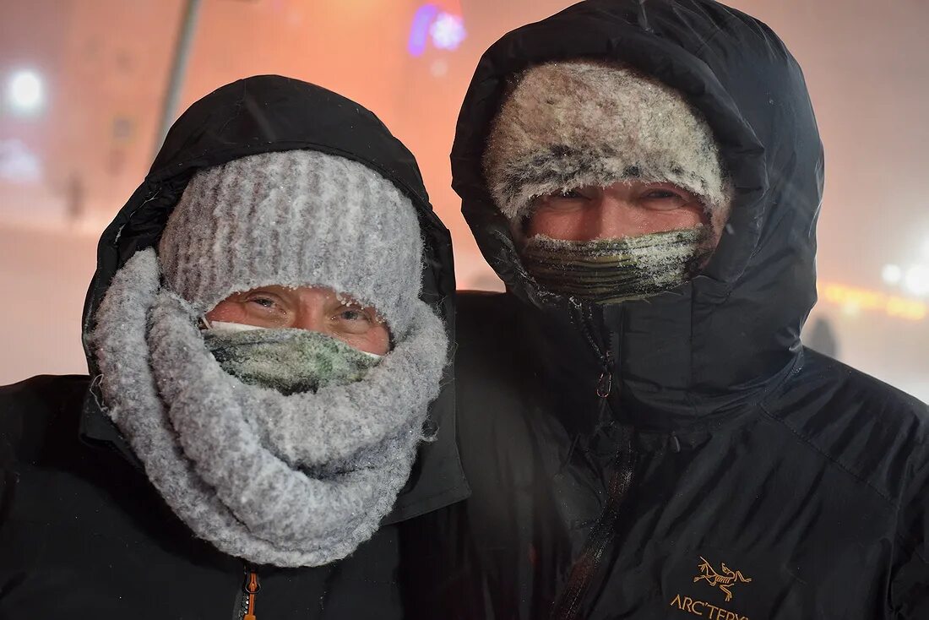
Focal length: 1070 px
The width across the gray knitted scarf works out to 23.6 cm.
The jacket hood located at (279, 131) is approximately 34.2 cm in width.
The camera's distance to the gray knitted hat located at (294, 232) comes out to 81.6 cm.
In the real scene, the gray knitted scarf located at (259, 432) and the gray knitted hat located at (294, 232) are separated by 15.7 cm, point to point.
